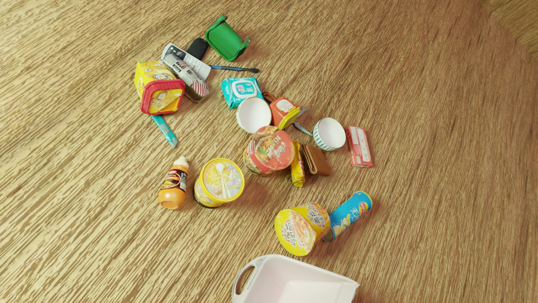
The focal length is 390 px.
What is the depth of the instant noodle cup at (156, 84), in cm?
105.8
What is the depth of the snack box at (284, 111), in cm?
123.2
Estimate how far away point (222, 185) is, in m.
0.96
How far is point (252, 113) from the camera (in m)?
1.16
